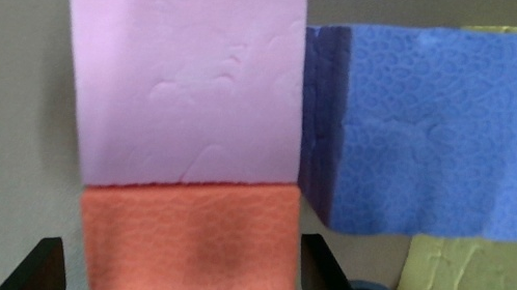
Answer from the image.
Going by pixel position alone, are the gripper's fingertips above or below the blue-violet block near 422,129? The gripper's fingertips appear below the blue-violet block near 422,129 in the photo.
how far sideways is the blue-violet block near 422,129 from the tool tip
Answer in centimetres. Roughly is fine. From here, 7 centimetres right.
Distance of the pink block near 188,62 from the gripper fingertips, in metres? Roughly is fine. Looks like 0.09 metres.
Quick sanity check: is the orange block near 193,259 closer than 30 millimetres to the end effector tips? No.
